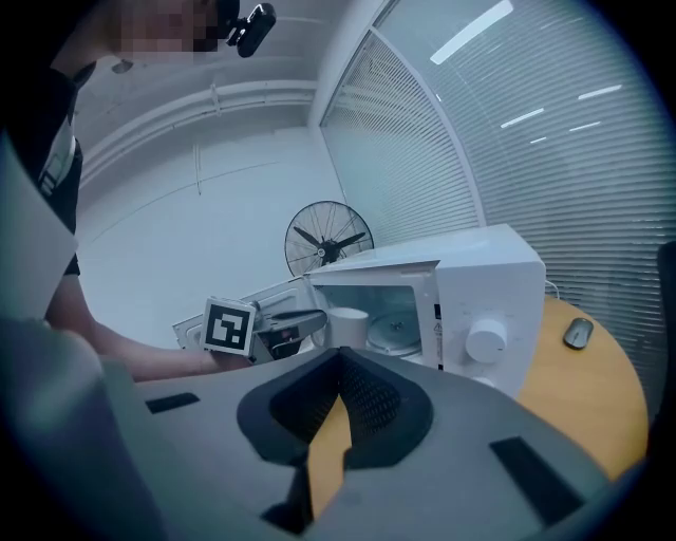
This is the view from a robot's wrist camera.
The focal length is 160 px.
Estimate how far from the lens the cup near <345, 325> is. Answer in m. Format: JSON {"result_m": 0.27}
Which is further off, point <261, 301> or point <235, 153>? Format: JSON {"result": "point <235, 153>"}
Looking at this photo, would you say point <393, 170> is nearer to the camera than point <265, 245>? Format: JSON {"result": true}
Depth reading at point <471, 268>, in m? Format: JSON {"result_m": 0.11}
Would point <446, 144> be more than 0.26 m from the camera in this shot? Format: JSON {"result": true}
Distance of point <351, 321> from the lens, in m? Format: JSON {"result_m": 0.27}
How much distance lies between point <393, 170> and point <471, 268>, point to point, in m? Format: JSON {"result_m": 0.99}
